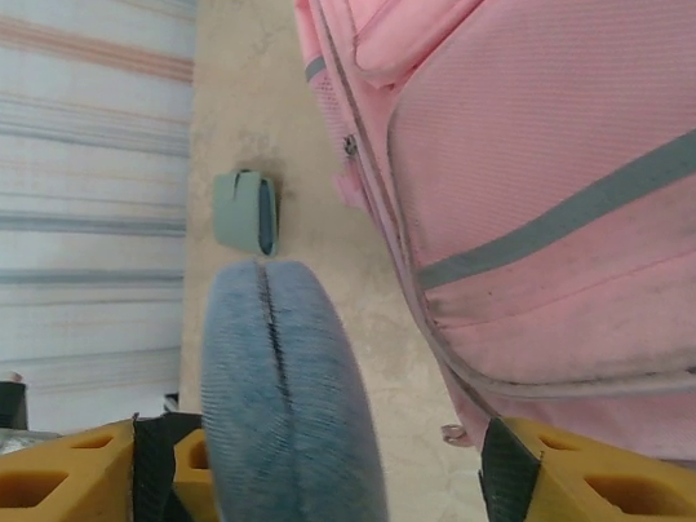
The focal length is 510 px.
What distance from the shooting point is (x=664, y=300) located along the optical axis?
13.8 centimetres

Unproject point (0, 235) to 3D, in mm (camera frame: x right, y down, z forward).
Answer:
(-418, -30, 587)

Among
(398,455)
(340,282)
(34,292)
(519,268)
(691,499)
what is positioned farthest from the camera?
(34,292)

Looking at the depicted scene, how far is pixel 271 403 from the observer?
0.285 feet

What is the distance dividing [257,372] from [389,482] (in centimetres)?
29.0

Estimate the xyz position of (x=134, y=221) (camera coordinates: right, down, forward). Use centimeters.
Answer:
(-29.0, -5.4, 67.7)

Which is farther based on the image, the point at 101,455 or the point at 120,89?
the point at 120,89

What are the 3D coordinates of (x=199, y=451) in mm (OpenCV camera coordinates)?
(-51, 65, 172)

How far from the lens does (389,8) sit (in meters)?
0.247

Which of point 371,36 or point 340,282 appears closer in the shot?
point 371,36

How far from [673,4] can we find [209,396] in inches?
6.24

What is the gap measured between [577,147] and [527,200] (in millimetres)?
23

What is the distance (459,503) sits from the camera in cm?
29.7

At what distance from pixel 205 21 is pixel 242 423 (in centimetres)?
64.9

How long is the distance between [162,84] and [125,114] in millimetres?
65

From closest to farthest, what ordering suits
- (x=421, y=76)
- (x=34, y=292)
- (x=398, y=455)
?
(x=421, y=76) < (x=398, y=455) < (x=34, y=292)

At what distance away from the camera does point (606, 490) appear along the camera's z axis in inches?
2.85

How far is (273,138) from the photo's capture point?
1.568 ft

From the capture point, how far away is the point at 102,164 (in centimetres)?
64.4

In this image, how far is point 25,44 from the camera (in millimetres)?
576

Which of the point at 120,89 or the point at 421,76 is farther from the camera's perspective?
the point at 120,89

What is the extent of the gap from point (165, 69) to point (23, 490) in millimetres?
704

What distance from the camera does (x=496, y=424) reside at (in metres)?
0.090
